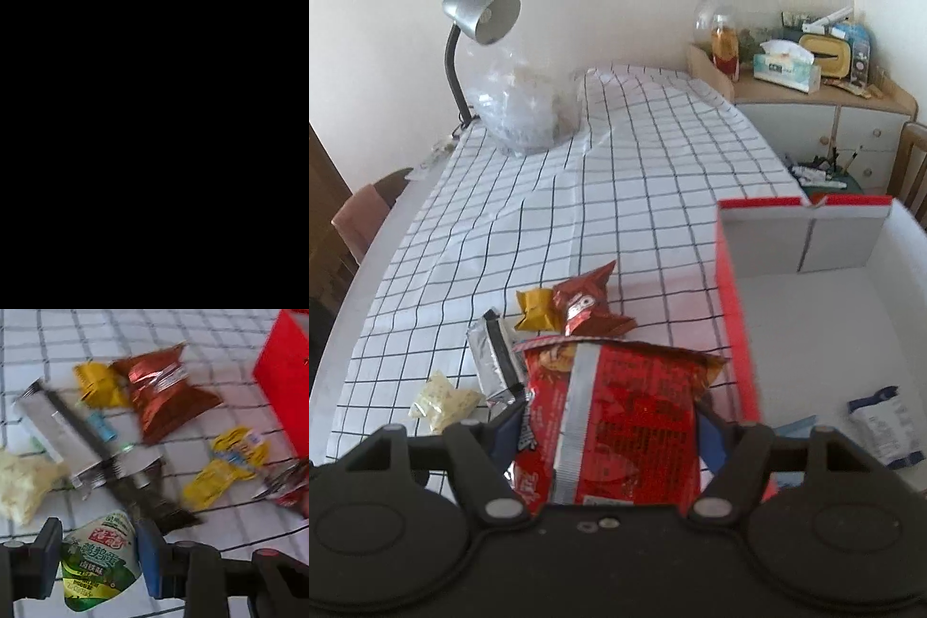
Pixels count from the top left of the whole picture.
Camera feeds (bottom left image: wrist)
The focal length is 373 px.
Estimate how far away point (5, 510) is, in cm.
24.9
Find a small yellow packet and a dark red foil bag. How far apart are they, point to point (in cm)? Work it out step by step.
Small yellow packet: pixel (98, 385), depth: about 35.7 cm
Dark red foil bag: pixel (163, 395), depth: about 33.5 cm
Gap in the image plane: about 6.1 cm
Depth gap = 35.7 - 33.5 = 2.2 cm
Total distance = sqrt(gap in the image plane^2 + depth gap^2) = sqrt(6.1^2 + 2.2^2) = 6.5 cm
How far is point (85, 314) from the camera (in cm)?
46.9
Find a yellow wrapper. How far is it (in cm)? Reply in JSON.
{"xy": [225, 469], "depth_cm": 32.3}
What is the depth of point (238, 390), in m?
0.411
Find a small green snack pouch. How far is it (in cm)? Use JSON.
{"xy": [98, 564], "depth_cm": 12.9}
